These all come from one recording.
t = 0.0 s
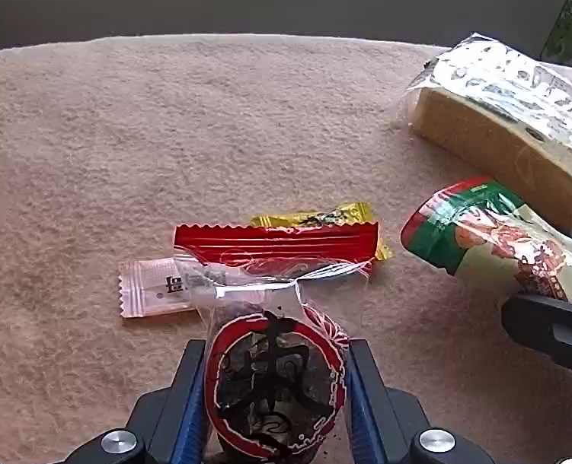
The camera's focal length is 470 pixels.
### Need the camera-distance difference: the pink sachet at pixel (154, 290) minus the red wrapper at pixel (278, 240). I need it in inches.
approx. 1.1 inches

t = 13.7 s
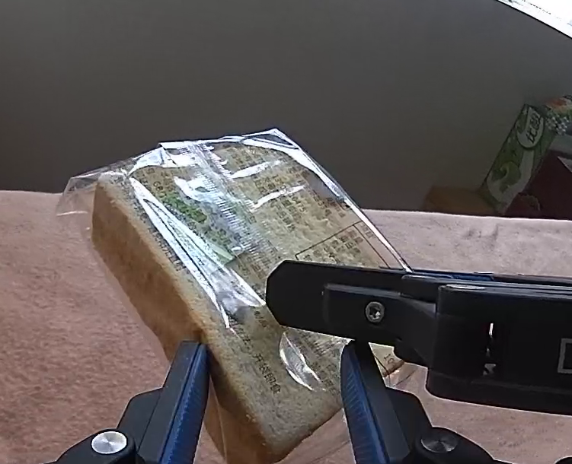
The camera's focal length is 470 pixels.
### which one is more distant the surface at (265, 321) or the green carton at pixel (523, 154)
the green carton at pixel (523, 154)

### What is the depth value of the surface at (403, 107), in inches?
approx. 33.5 inches

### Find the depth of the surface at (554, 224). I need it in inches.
approx. 18.7 inches

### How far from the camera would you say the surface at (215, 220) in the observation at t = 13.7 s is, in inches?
approx. 5.9 inches

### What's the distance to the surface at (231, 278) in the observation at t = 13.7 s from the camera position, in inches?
approx. 5.4 inches

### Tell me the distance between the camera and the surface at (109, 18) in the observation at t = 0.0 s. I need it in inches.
approx. 25.2 inches

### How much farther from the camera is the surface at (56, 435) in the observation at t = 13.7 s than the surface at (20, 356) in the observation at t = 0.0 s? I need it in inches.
2.0 inches

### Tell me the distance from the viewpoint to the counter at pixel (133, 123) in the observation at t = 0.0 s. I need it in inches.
approx. 8.0 inches

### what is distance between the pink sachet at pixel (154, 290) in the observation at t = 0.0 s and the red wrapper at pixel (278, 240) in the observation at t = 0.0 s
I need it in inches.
approx. 2.1 inches

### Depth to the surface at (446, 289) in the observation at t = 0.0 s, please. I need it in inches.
approx. 6.8 inches

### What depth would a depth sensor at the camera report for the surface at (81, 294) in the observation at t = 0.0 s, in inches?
approx. 5.8 inches

